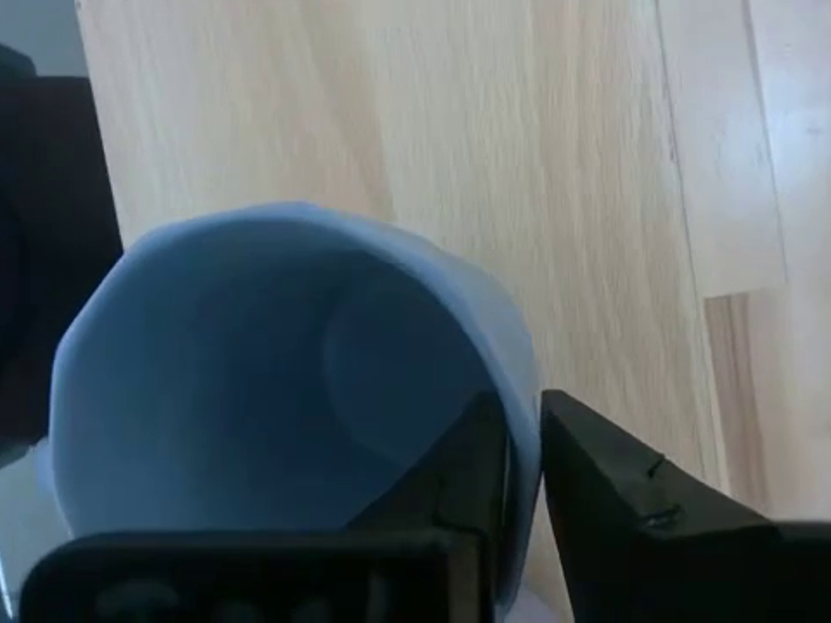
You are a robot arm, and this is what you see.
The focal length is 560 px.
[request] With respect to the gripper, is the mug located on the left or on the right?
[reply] left
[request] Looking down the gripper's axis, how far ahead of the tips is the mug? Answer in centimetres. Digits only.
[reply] 2.2
